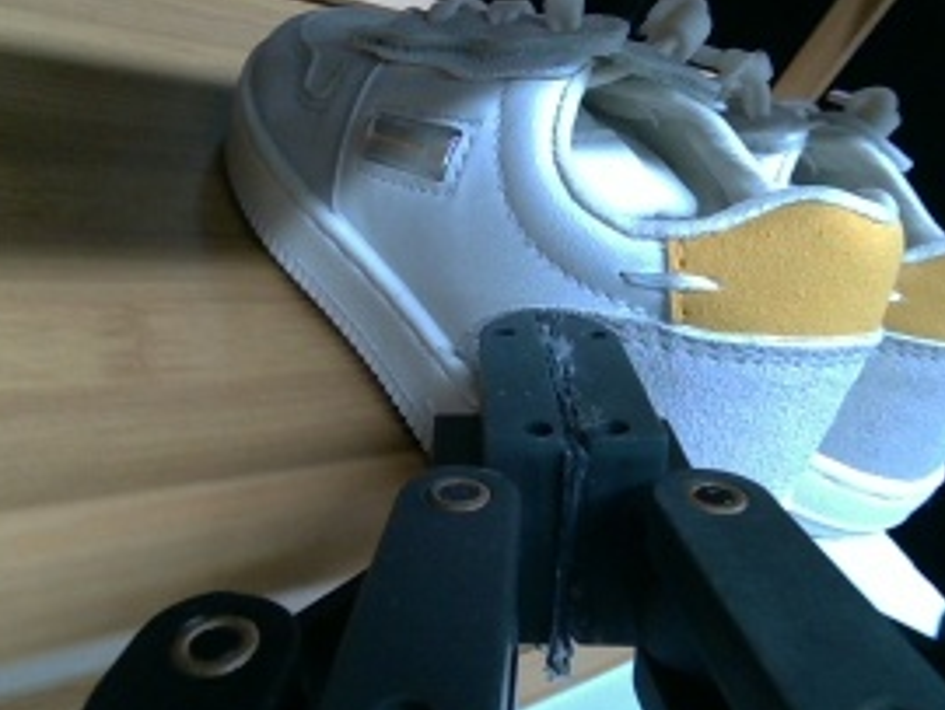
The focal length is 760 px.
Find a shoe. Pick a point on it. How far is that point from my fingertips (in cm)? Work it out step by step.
Where the fingertips would meet: pixel (544, 390), depth ≈ 11.4 cm
Shoe: pixel (491, 166), depth ≈ 13.1 cm
Ahead = object depth - fingertip depth = 13.1 - 11.4 = 1.7 cm
Right of the fingertips ≈ -0.8 cm
Down from the fingertips ≈ -3.7 cm
Total distance = √(ahead² + right² + down²) = √(1.7² + (-0.8)² + (-3.7)²) = 4.1 cm
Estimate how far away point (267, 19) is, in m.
0.241
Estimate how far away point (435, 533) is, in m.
0.069
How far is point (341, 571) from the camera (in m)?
0.118
